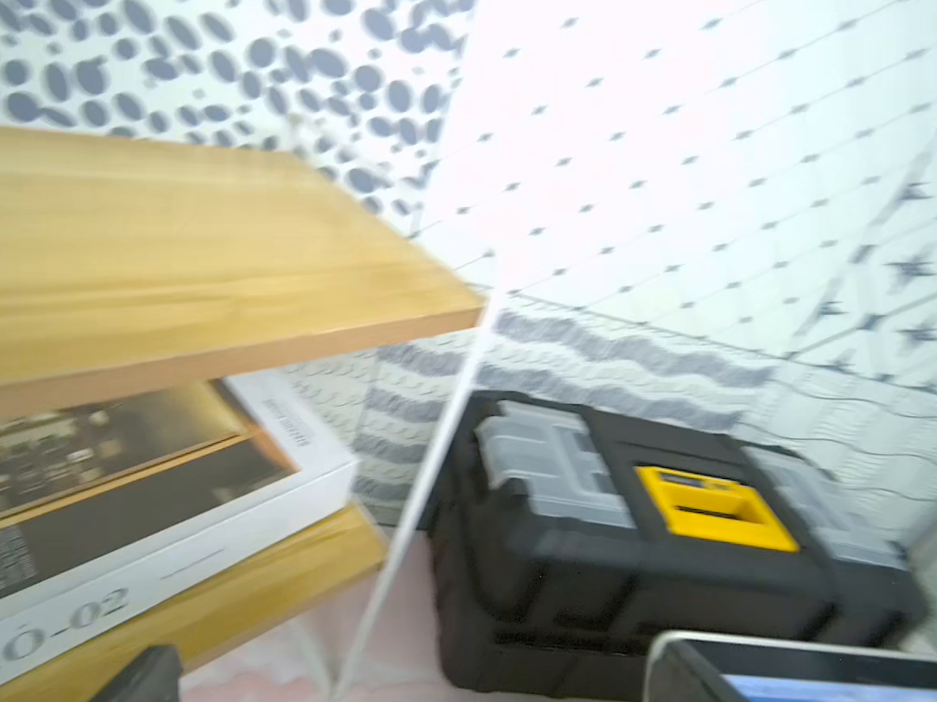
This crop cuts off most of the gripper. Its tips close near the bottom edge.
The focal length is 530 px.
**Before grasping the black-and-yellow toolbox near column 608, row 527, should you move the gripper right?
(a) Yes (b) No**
a

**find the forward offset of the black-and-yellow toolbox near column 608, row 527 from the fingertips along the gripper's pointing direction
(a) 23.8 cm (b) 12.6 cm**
a

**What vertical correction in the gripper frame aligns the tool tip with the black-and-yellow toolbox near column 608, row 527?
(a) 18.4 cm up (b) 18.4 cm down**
b

